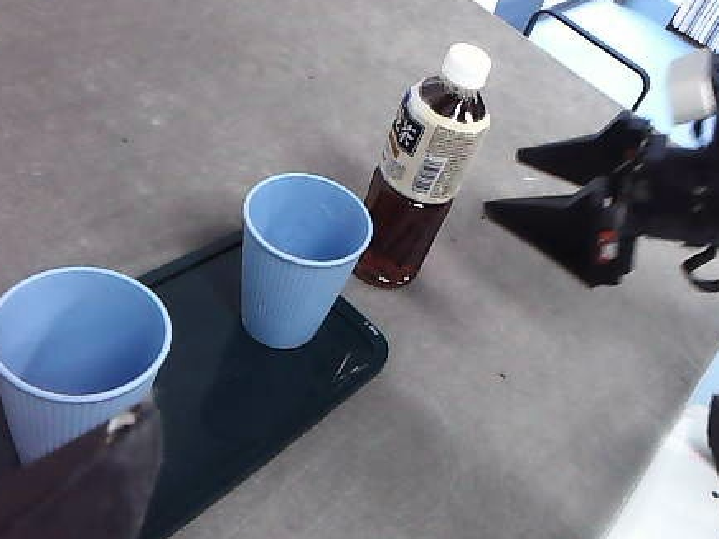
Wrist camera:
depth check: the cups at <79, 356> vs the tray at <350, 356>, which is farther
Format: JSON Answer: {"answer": "tray"}
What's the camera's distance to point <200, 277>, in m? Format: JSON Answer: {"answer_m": 0.583}
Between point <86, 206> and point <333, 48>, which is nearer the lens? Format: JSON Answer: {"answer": "point <86, 206>"}
